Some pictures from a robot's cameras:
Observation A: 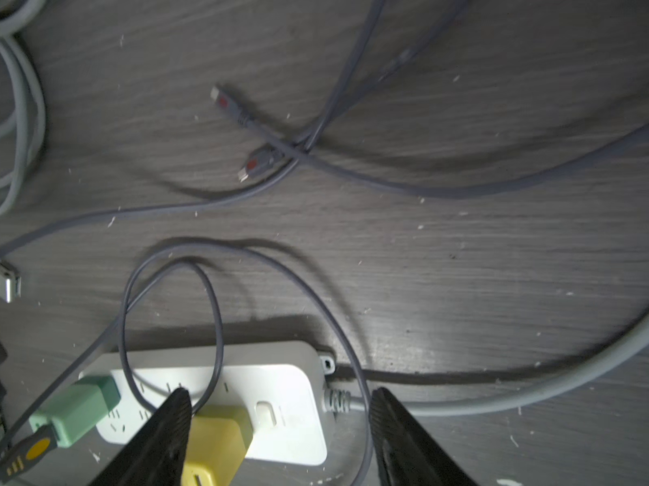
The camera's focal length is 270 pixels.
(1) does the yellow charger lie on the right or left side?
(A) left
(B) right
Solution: (A)
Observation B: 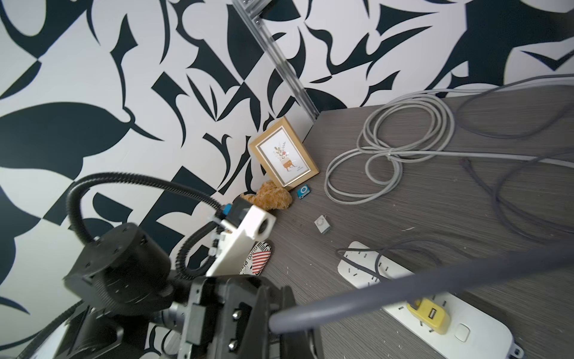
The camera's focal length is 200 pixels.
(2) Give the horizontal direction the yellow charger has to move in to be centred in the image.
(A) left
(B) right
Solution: (A)
